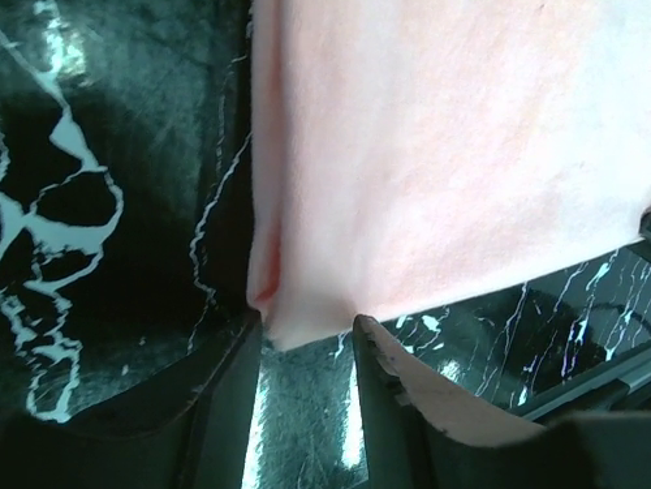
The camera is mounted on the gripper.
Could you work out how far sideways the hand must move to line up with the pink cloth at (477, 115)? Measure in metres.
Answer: Just about 0.05 metres right.
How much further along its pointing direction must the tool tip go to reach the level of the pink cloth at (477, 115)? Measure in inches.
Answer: Looks like 2 inches.
